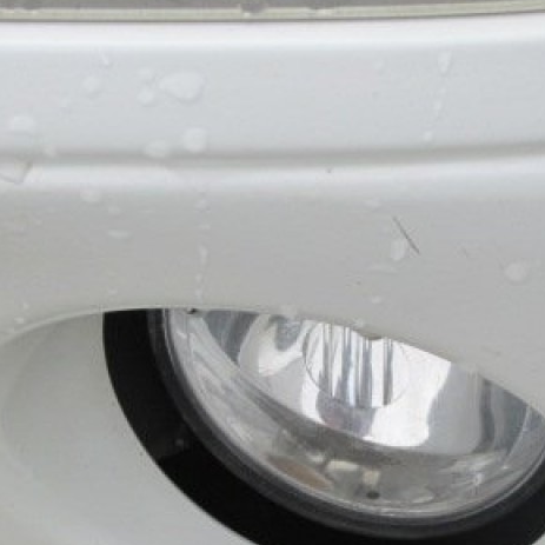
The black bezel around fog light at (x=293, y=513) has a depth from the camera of 58.4 centimetres.
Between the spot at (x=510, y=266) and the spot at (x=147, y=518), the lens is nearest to the spot at (x=510, y=266).
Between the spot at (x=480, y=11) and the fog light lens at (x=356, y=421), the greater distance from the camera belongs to the fog light lens at (x=356, y=421).
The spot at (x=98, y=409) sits 55.0 centimetres from the camera.
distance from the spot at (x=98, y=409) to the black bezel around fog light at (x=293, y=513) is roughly 6.1 centimetres
